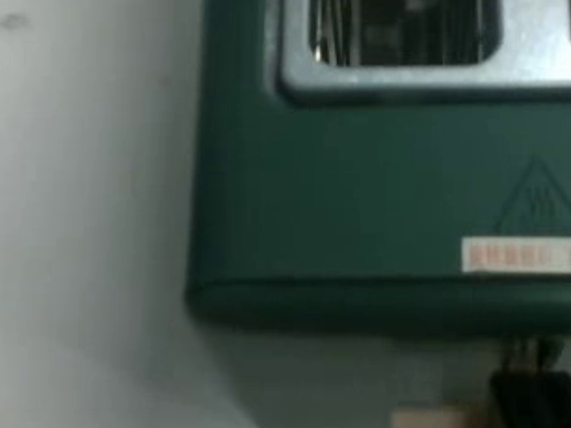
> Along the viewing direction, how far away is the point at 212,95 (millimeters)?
approx. 202 mm
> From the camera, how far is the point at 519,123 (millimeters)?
approx. 191 mm
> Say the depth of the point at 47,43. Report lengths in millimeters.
approx. 390 mm
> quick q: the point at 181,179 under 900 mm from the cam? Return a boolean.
true
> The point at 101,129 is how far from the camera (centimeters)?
approx. 37.9 cm
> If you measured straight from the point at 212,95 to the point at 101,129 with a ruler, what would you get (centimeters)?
approx. 18.3 cm
